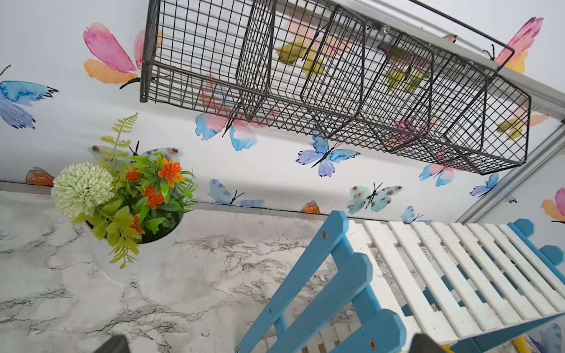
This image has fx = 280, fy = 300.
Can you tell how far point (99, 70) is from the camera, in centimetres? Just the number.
38.8
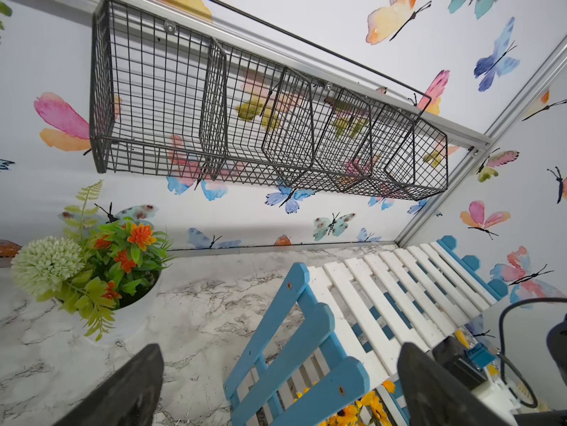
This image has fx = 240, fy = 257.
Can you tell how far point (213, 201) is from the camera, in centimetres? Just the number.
50.4
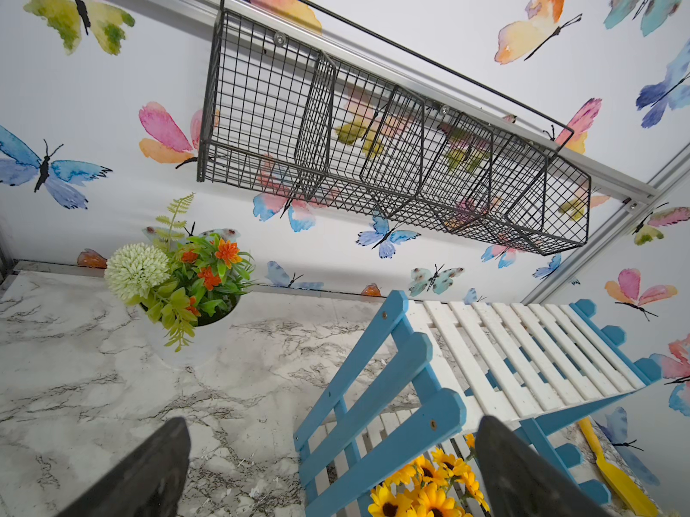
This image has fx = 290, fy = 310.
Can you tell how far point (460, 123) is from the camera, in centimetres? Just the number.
46.4
